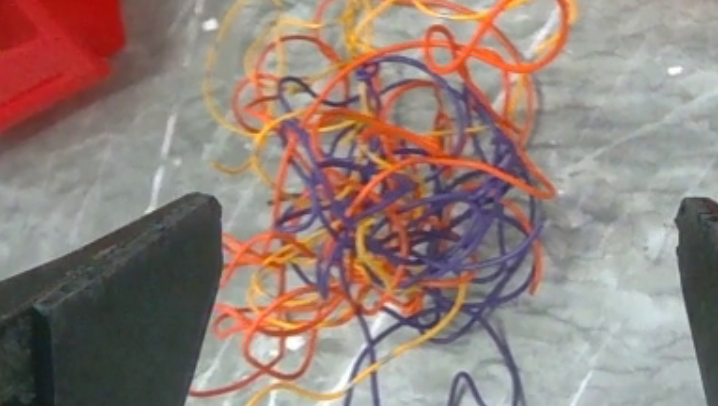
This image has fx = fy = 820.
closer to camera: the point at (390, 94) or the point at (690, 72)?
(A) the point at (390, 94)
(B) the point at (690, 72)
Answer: (B)
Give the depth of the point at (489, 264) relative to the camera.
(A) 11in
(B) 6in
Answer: (A)
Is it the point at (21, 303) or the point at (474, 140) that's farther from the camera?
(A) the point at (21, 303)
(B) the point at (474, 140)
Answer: (B)
